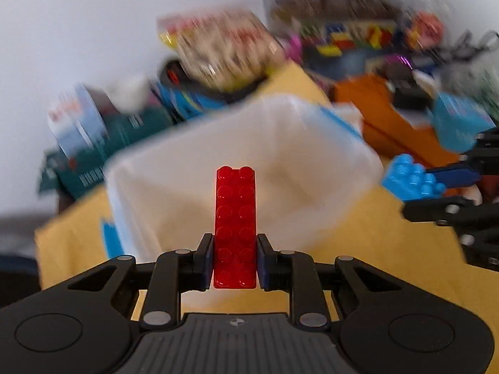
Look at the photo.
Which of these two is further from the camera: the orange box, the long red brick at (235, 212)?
orange box
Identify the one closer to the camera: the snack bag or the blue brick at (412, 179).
blue brick
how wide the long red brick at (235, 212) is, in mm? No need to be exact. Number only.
23
